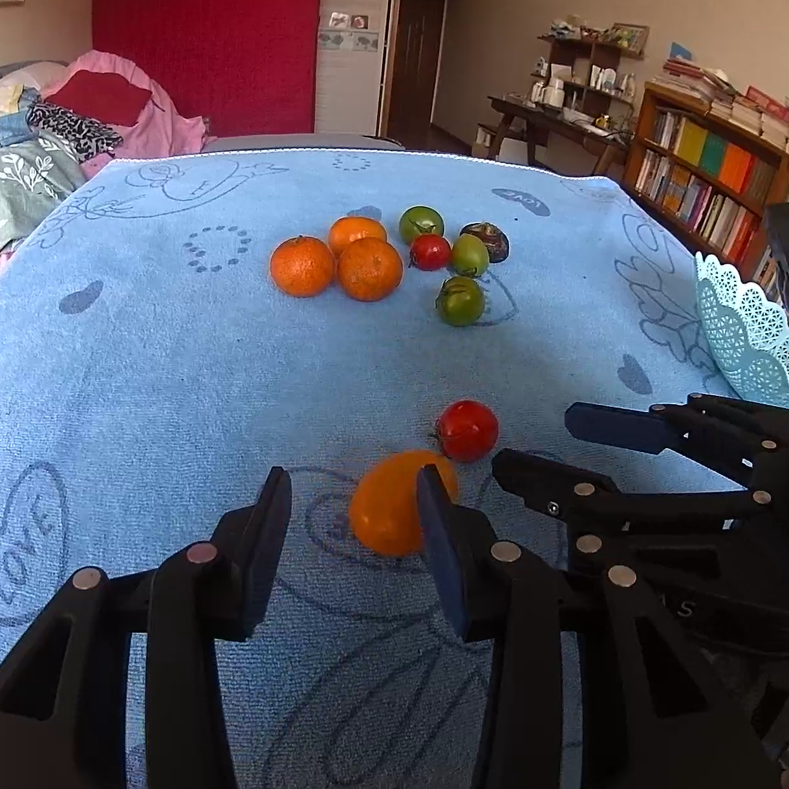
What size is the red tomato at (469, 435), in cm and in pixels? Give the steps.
Physical size: about 2.7 cm
Opposite edges: (456, 402), (479, 459)
Size in pixels = sqrt((479 - 456)^2 + (459 - 402)^2) = 61 px
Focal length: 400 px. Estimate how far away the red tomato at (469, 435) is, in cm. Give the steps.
Depth = focal length * physical size / size in pixels = 400 * 2.7 / 61 = 17.7 cm
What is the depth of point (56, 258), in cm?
25.1
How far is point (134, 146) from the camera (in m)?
1.027
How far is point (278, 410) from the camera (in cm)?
18.1
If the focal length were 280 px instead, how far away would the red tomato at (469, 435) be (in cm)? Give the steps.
Depth = focal length * physical size / size in pixels = 280 * 2.7 / 61 = 12.4 cm
